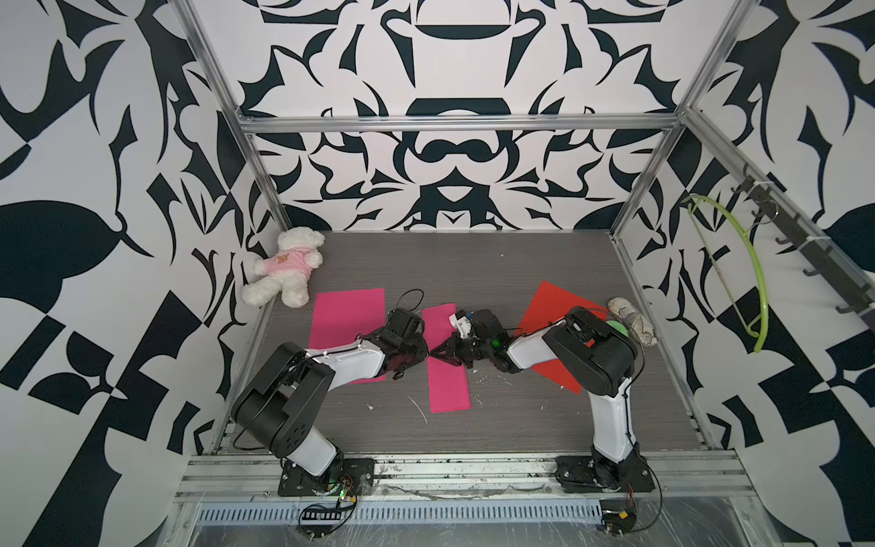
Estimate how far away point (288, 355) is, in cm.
48.8
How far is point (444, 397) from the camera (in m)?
0.86
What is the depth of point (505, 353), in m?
0.75
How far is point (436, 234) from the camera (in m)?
1.27
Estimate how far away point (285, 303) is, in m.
0.95
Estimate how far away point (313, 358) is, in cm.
50.3
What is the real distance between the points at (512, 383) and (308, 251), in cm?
70.9
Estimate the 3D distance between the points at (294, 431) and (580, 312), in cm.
47.5
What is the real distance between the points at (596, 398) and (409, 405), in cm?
46.0
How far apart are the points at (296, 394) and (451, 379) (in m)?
0.50
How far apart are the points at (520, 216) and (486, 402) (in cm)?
65.5
